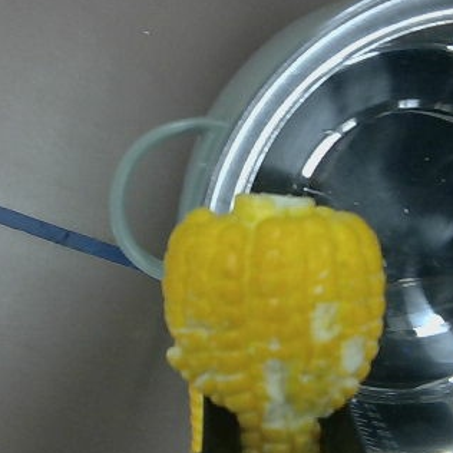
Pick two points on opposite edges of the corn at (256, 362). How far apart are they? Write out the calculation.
Actual size ~ 4.1 cm
Endpoints: (169, 362), (370, 362)
Apparent size = 370 - 169 = 201 px
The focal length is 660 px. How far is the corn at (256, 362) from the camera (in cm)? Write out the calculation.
Distance = focal length * actual size / apparent size = 660 * 4.1 / 201 = 13.5 cm
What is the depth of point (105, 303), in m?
0.405
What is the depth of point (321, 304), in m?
0.128
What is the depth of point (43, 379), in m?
0.410
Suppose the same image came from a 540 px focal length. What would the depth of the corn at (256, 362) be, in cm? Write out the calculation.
Distance = focal length * actual size / apparent size = 540 * 4.1 / 201 = 11.0 cm
